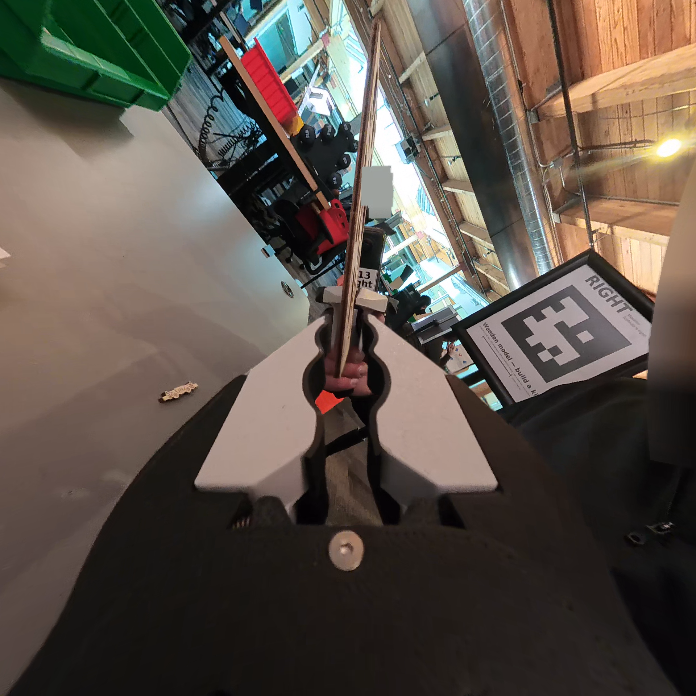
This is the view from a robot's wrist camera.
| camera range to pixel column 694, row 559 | 7 inches |
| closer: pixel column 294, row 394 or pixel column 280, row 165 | pixel column 294, row 394 |
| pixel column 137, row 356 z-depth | 8 inches |
